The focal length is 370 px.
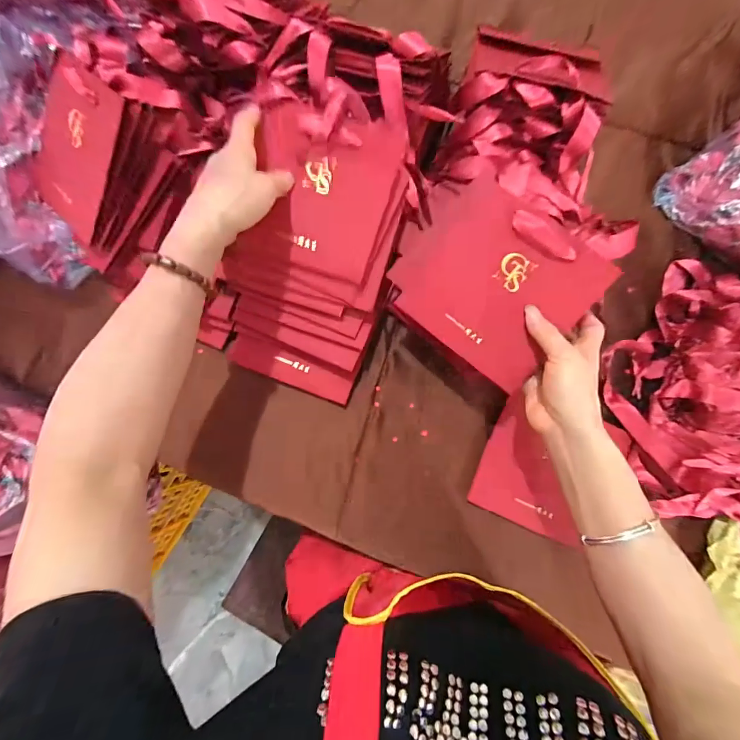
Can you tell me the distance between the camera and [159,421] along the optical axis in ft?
0.890

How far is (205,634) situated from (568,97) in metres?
1.115

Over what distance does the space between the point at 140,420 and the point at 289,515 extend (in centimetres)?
19.8

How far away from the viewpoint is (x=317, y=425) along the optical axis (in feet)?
1.345

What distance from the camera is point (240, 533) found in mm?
889

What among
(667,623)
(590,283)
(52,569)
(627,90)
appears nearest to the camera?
(52,569)

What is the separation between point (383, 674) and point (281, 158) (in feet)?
1.308

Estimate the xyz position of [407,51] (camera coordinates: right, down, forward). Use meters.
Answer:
(0.033, -0.287, 0.331)

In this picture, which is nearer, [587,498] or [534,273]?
[587,498]

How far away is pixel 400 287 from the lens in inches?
14.10

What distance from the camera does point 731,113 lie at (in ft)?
1.534

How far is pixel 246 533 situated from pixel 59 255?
71.9 cm

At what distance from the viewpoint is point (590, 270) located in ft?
1.039

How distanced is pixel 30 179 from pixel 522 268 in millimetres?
528

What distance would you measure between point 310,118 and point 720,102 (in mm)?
529

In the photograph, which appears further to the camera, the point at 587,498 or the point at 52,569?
the point at 587,498

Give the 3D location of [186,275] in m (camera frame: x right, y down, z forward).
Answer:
(-0.130, -0.067, 0.260)

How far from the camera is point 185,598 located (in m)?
0.855

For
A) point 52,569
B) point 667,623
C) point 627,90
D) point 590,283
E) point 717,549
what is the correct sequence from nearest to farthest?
point 52,569 → point 667,623 → point 590,283 → point 717,549 → point 627,90

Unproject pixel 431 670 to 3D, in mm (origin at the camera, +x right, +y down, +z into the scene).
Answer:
(33, 161, 197)

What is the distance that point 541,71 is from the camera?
34.8cm

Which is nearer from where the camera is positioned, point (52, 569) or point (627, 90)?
point (52, 569)

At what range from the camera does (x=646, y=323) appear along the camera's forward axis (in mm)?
443
